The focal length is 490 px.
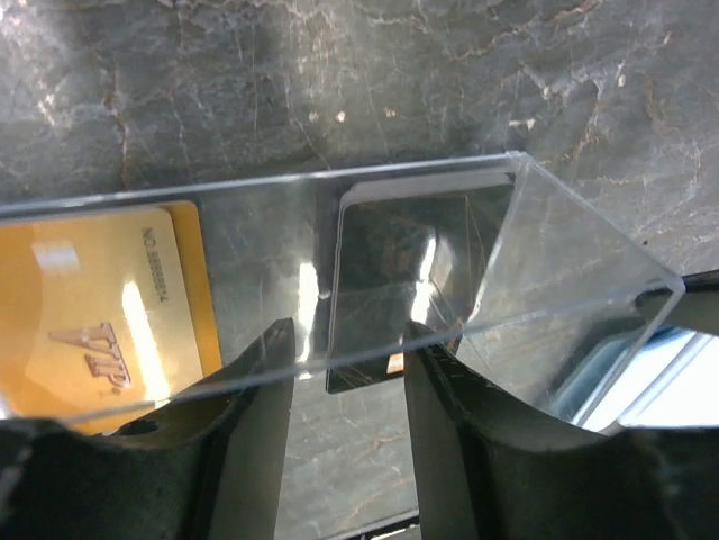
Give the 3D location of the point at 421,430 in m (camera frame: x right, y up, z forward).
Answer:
(0.013, -0.035, 0.106)

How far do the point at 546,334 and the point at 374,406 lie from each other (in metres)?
0.091

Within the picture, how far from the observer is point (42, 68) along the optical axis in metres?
0.095

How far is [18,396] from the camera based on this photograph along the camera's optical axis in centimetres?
13.7

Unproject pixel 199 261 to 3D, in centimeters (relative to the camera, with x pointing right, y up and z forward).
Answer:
(-4.5, 0.2, 13.6)

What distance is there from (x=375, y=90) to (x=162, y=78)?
1.99 inches

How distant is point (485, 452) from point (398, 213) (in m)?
0.099

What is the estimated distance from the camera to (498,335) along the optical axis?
225mm

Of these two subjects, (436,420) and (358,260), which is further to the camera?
(358,260)

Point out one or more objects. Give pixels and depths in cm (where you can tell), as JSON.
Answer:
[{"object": "clear plastic case", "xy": [567, 259]}, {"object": "black credit card", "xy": [399, 270], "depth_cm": 15.9}, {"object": "orange-gold credit card", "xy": [56, 304], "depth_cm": 12.5}]

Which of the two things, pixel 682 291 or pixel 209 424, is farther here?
pixel 682 291

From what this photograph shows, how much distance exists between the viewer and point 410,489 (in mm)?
317

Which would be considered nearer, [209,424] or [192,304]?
[209,424]

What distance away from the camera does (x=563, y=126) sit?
15.2cm

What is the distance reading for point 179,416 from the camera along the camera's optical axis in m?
0.077

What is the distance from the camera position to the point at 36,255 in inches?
4.59

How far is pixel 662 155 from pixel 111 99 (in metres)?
0.181

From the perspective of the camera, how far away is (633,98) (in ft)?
0.508
